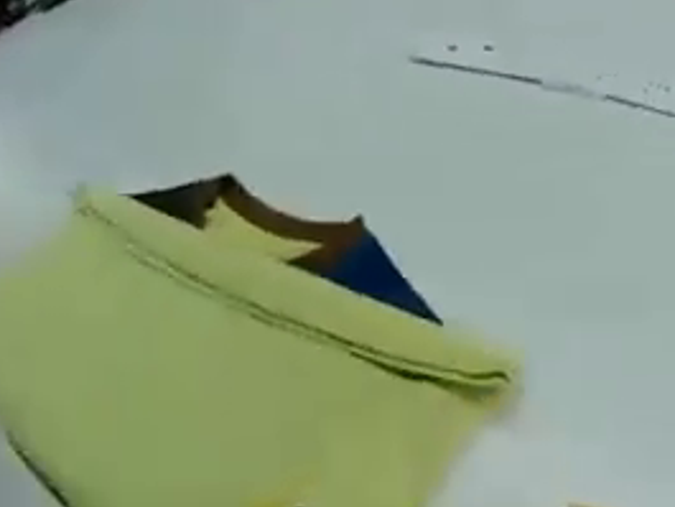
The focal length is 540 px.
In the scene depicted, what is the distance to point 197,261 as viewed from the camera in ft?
1.070

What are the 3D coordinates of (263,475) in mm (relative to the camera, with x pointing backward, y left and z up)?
(-223, 35, -96)

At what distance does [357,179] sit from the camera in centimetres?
36.0

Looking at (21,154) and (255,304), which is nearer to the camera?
(255,304)

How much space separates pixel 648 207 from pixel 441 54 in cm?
25.7

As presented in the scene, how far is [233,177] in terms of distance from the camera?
0.381 metres

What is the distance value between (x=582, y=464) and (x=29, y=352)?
0.334 metres

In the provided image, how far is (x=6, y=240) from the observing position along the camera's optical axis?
43.9 cm

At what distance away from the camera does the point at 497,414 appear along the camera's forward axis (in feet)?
0.719

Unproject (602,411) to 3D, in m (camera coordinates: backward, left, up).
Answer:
(-0.205, -0.112, -0.068)

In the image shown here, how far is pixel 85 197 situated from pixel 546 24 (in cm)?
45.6

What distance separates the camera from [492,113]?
379mm

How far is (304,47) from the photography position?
1.800 feet

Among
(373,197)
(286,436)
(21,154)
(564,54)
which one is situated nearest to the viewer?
(286,436)

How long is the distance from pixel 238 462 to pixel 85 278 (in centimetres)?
19.5

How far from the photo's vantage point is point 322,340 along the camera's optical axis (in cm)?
26.2

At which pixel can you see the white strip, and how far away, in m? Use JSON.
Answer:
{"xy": [584, 90], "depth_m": 0.378}

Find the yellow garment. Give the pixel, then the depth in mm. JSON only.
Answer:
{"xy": [212, 406], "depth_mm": 255}

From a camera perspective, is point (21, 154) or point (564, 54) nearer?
point (564, 54)
